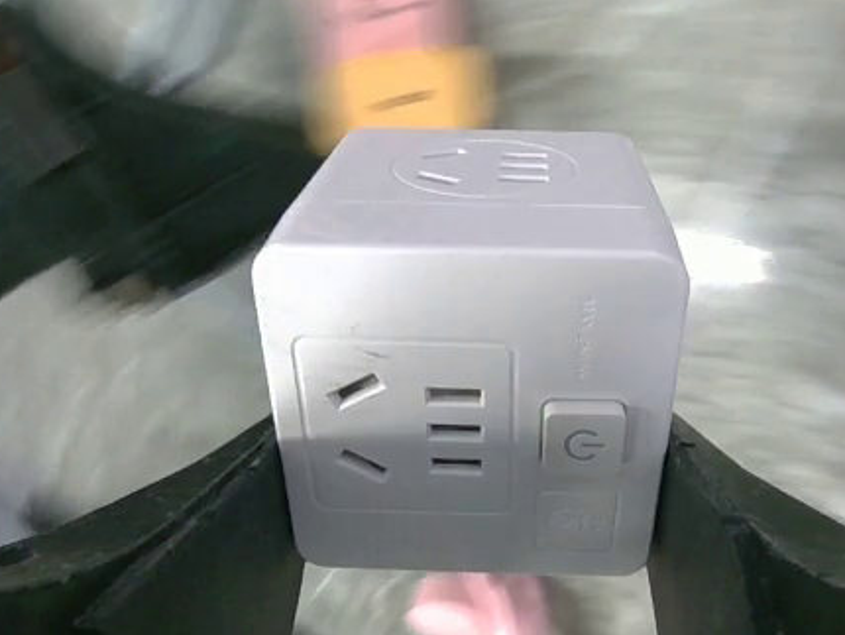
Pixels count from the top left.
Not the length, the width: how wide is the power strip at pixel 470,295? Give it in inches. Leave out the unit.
2
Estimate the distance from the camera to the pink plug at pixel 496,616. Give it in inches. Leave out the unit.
14
